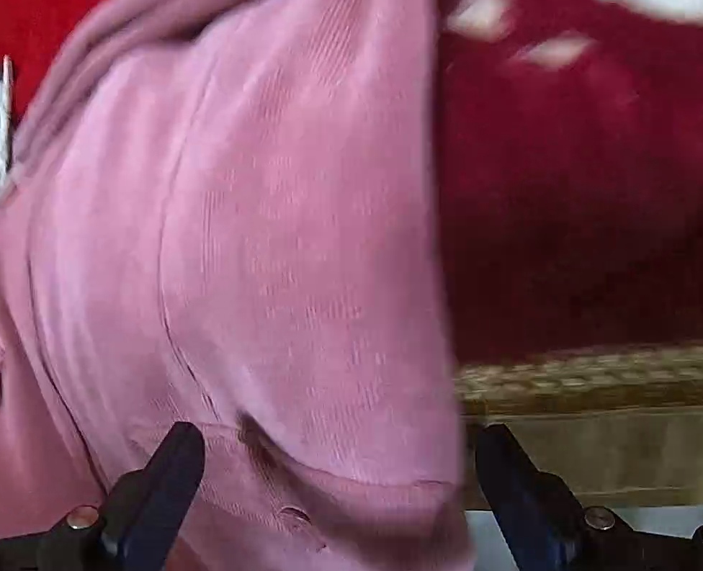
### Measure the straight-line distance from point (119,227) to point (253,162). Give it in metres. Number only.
0.065

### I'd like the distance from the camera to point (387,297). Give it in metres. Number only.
0.094

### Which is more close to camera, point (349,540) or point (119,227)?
point (349,540)

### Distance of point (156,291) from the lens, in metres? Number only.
0.126

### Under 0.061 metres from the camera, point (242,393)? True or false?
False

